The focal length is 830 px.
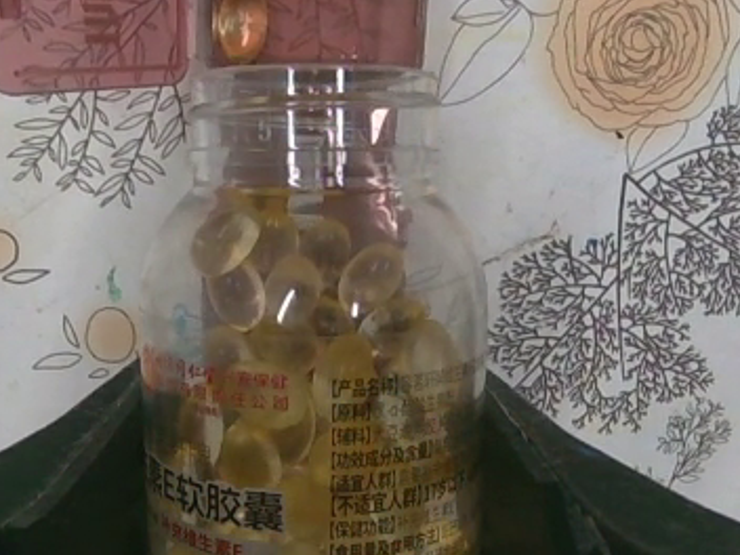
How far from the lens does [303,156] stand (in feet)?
0.346

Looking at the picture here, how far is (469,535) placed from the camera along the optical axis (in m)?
0.116

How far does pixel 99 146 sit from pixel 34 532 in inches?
4.05

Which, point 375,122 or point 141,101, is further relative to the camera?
point 141,101

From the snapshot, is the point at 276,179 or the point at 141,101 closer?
the point at 276,179

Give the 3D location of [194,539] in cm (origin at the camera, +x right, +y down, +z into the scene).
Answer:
(-2.3, 3.4, 10.5)

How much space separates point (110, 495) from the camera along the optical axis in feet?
0.339

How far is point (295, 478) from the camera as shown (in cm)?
10.1

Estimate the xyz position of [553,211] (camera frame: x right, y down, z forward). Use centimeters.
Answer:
(4.0, -1.4, 18.3)

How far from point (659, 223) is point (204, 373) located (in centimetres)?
12.2

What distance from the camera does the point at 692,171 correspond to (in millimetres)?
185

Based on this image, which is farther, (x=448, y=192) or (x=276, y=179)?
(x=448, y=192)

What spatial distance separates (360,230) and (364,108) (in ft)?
0.051

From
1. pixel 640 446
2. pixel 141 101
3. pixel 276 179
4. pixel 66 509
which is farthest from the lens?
pixel 640 446

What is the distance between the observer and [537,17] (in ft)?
0.554

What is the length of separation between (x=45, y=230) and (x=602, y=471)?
0.122 metres

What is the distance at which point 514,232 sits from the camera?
0.183 m

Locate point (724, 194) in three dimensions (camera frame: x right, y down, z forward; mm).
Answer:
(79, -18, 188)

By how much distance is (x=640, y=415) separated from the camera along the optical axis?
0.203 meters

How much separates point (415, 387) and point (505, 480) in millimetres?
17

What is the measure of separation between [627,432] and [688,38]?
92 millimetres

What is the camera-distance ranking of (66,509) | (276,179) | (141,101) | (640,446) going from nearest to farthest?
(66,509) < (276,179) < (141,101) < (640,446)

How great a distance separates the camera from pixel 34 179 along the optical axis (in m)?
0.163
